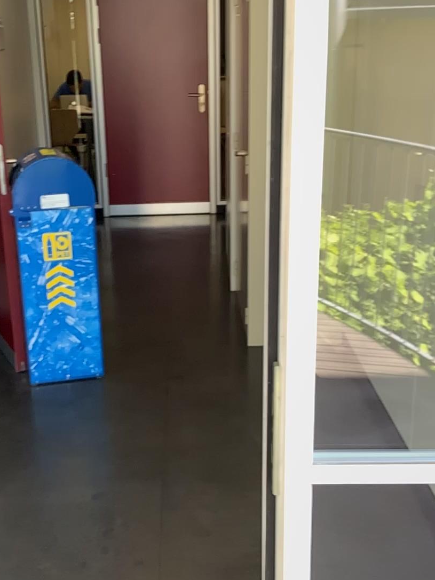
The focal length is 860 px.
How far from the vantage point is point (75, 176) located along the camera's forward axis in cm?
391

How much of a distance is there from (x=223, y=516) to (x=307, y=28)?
2.14 m

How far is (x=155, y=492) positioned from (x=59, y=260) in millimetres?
1307

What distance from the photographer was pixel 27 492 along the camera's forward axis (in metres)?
3.09

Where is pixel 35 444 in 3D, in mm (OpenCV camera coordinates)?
(-749, 637, 3464)

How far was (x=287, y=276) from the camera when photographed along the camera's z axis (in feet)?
3.96

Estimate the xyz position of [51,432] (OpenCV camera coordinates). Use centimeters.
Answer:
(-70, 60, 357)

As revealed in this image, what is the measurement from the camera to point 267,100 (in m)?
1.22

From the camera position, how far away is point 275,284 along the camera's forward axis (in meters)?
1.22

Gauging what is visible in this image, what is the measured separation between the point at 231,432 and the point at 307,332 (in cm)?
235

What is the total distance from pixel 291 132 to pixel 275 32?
134 mm

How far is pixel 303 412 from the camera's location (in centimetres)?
129

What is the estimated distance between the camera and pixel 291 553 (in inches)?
53.7

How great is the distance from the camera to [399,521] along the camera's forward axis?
2.84 meters

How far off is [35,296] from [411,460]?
9.64 feet

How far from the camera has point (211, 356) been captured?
4.35 meters

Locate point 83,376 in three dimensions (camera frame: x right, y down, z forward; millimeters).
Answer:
(-646, 419, 4089)
